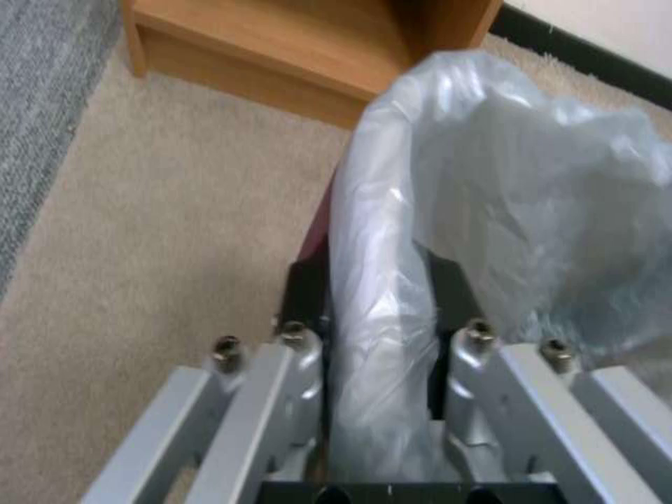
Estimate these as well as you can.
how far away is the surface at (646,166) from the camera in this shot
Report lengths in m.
Around 0.133 m.
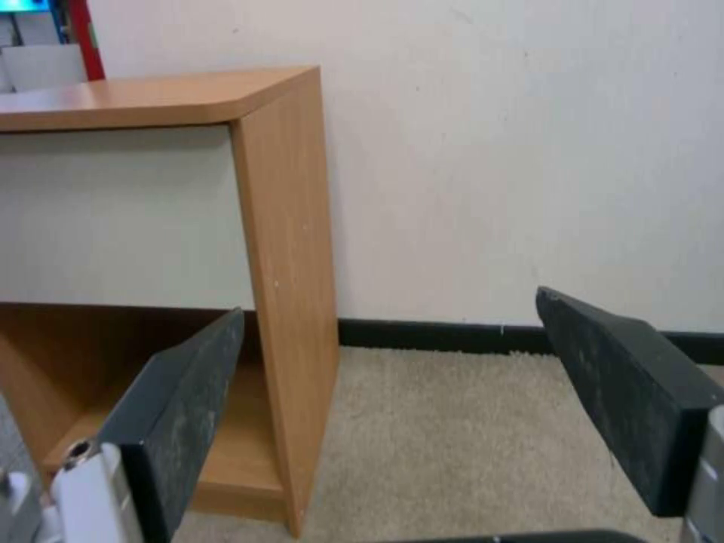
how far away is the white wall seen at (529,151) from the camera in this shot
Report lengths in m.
Around 0.700 m.
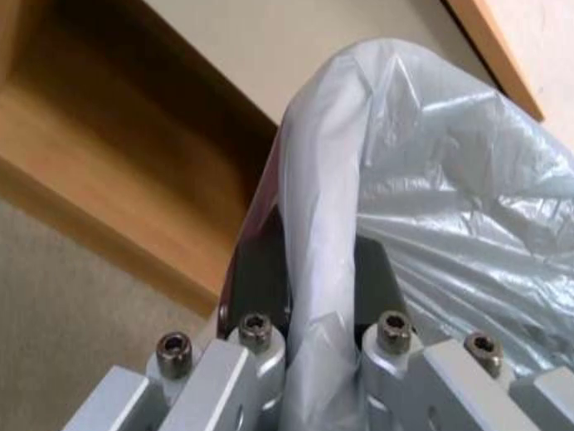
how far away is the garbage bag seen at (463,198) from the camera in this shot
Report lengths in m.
Around 0.173 m.
